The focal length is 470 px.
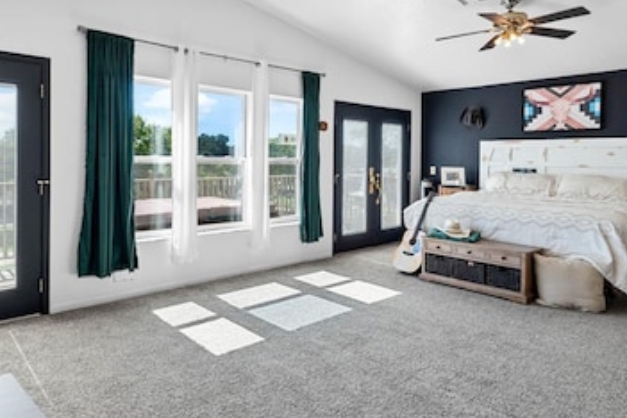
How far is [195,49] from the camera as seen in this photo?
4.28 metres

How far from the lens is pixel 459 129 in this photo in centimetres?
732

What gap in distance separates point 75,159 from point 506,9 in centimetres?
409

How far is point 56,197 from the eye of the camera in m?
3.56

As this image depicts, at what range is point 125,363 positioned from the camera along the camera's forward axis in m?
2.86

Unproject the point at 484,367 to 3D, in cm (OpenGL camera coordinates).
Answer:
(101, -93, -312)

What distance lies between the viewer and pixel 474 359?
322 cm

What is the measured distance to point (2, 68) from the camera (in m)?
3.15

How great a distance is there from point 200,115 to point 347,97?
7.54 ft

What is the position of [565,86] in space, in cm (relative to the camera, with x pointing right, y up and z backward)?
(319, 162, -639)

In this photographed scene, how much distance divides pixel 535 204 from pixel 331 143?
2.31 m

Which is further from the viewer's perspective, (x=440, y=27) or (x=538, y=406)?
(x=440, y=27)

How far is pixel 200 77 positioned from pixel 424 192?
4.34 metres

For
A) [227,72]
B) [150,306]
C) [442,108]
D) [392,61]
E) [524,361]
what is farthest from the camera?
[442,108]

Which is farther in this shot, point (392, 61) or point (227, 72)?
point (392, 61)

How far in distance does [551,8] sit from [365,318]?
336 cm

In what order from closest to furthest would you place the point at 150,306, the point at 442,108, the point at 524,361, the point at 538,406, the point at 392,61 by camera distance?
the point at 538,406
the point at 524,361
the point at 150,306
the point at 392,61
the point at 442,108

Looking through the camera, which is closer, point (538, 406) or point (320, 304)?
point (538, 406)

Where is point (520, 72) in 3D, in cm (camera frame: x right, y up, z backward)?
(265, 182, -635)

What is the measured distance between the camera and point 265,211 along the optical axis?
16.9 ft

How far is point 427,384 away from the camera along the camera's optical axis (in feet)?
9.31

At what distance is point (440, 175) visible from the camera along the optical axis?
24.7 feet

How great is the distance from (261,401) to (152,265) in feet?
7.15
